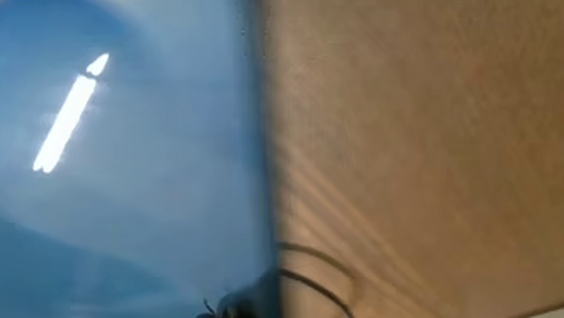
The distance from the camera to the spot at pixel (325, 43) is 19 cm.
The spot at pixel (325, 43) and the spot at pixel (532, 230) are 19 cm apart.
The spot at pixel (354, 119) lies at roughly 22 cm from the camera.
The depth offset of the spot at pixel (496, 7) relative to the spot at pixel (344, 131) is -4 cm.
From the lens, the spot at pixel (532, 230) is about 32 cm away.
